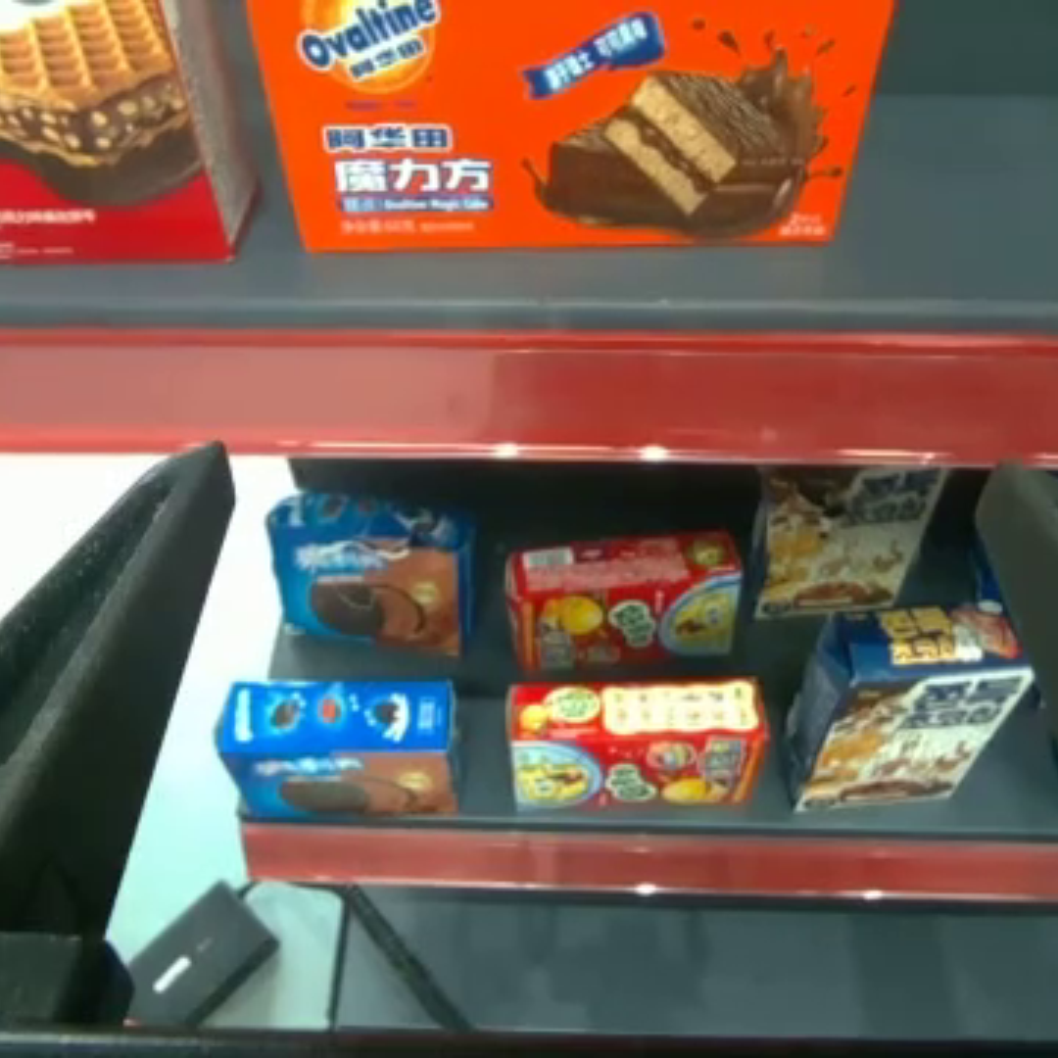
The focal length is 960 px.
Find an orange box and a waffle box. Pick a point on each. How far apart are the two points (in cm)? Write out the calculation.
Orange box: at (577, 121), depth ≈ 25.1 cm
Waffle box: at (30, 107), depth ≈ 24.5 cm
Offset across the image ≈ 14.2 cm
Depth offset = 25.1 - 24.5 = 0.6 cm
Straight-line distance = √(offset across the image² + depth offset²) = √(14.2² + 0.6²) = 14.2 cm
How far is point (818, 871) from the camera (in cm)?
56.9
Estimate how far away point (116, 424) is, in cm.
27.8
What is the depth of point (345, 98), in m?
0.246
